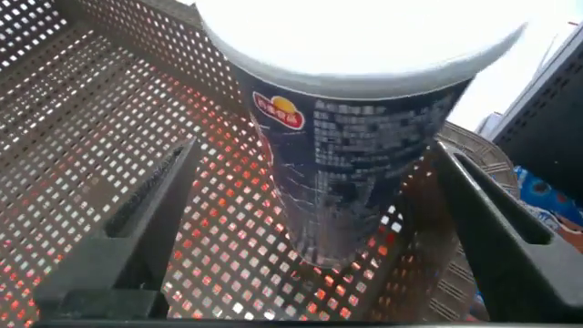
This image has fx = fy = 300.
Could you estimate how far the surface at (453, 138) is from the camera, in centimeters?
About 19.1 cm.
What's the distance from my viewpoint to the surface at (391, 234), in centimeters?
About 24.6 cm.
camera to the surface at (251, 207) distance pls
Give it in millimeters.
About 270 mm.
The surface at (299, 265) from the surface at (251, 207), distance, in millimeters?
About 67 mm.
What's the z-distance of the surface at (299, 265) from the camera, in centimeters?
About 24.3 cm.
